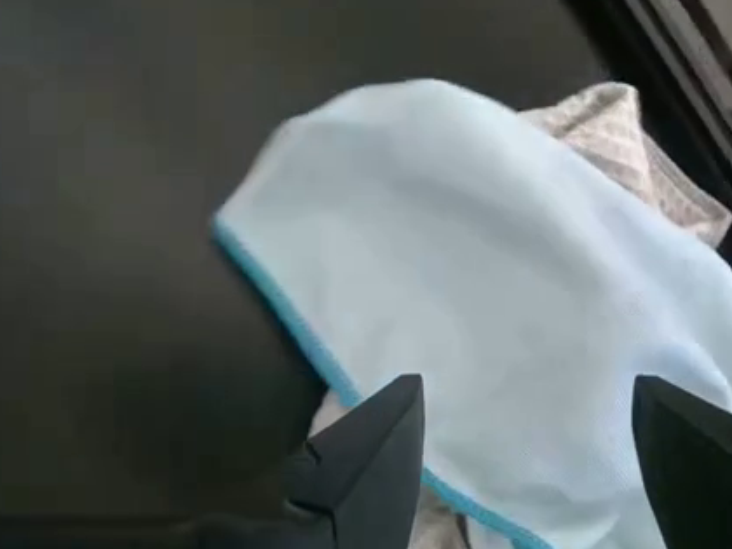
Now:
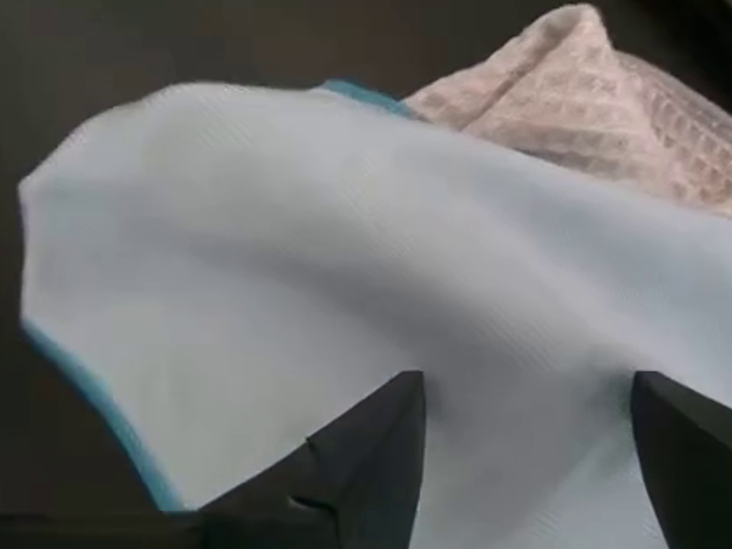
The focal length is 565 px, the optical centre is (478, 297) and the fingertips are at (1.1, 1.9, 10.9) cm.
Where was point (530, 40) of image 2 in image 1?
[588, 99]
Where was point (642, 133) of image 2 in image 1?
[645, 171]
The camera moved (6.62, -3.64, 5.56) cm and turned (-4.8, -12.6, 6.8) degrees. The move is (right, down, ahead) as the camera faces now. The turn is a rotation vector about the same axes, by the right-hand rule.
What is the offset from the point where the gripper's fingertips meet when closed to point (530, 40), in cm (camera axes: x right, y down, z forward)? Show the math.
Same point in image 1: (588, 99)
Lens distortion: small
Corrected for the turn = (588, 99) rotated by (4.8, 12.6, -6.8) degrees = (701, 7)
Parallax in x = 701 - 530 = 171 px
Pixels from centre = 701 - 478 = 223 px
Depth = (focal length * move right - pixels from centre * move ahead) / parallax = (565 * 6.62 - 223 * 5.56) / 171 = (3740.3 - 1239.88) / 171 = 2500.42 / 171 = 14.6 cm
Right of the camera = (x - centre x) * depth / focal length = (530 - 478) * 14.6 / 565 = 1.3 cm
Down from the camera = (y - centre y) * depth / focal length = (40 - 297) * 14.6 / 565 = -6.6 cm
From the fingertips = (right, down, depth) - fingertips = (1.3, -6.6, 14.6) - (1.1, 1.9, 10.9) = (0.2, -8.5, 3.7) cm
Would closing now pinch that exact spot? no
